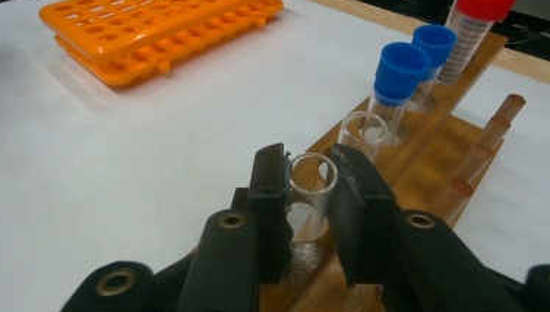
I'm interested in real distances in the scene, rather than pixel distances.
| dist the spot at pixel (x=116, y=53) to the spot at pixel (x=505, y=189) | 32 centimeters |
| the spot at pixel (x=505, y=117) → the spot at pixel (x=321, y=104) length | 15 centimeters |
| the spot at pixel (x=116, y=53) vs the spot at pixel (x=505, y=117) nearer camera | The spot at pixel (x=505, y=117) |
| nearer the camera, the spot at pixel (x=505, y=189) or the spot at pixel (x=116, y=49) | The spot at pixel (x=505, y=189) |
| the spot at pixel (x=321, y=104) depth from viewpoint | 29 centimeters |
